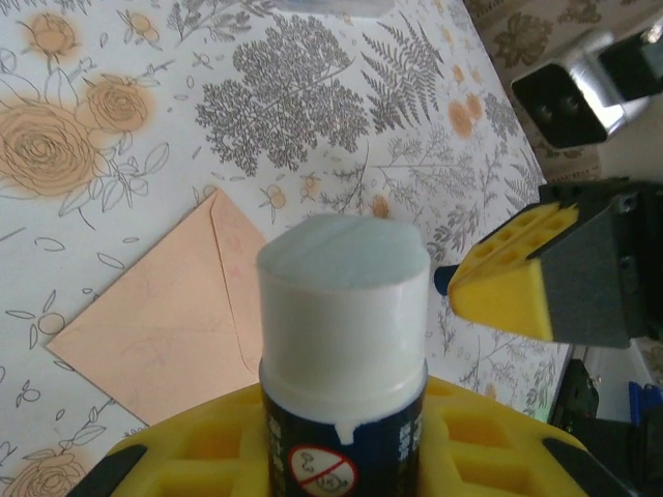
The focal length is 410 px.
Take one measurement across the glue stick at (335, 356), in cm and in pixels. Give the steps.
Physical size ~ 2.2 cm
Opposite edges: (262, 356), (424, 356)
Size in pixels = 424 - 262 = 162 px
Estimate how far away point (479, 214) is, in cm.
40.9
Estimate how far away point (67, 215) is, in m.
0.18
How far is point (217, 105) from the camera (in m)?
0.24
